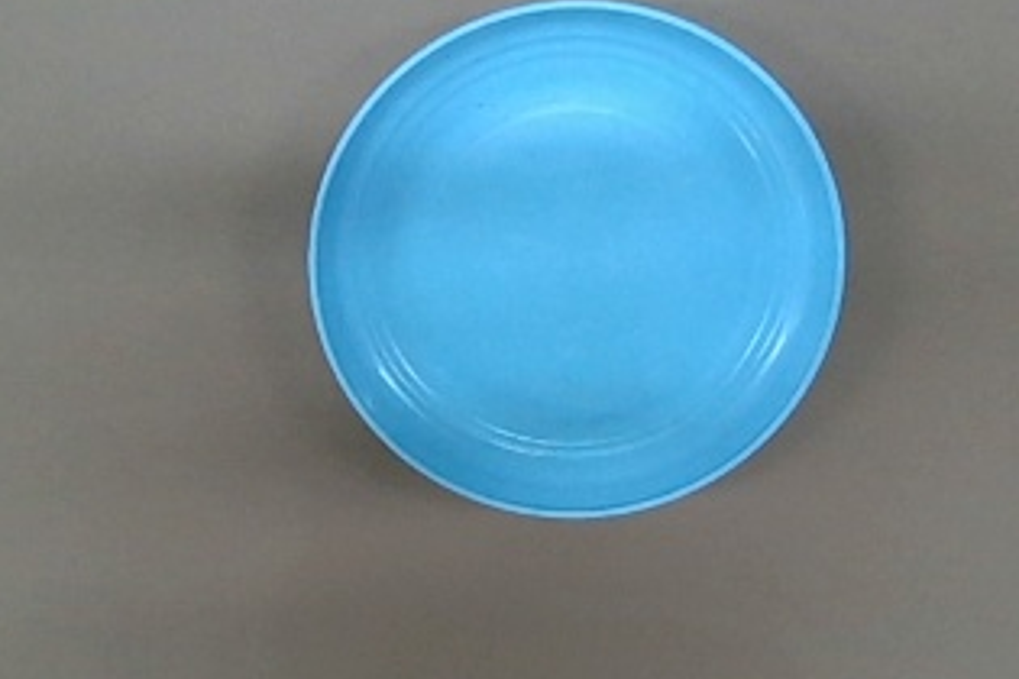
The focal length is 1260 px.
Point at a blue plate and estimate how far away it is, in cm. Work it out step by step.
Location: (580, 247)
Endpoints: (390, 445), (763, 72)
Size in pixels = √((763 - 390)² + (445 - 72)²) = 528 px
Real size ≈ 19.6 cm
Depth = focal length · real size / size in pixels = 1260 · 19.6 / 528 = 46.8 cm
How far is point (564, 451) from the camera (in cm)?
49.9
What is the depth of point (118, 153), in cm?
47.2
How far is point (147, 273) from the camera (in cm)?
48.7
